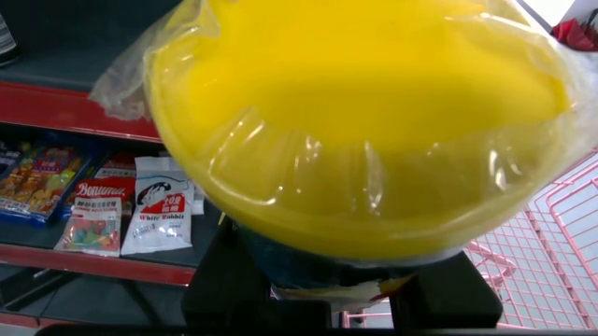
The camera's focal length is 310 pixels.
| the spot at pixel [135, 262] depth (from camera) | 61 centimeters |
| the spot at pixel [30, 70] depth (from camera) | 30 centimeters |
| the spot at pixel [108, 23] depth (from camera) | 38 centimeters |
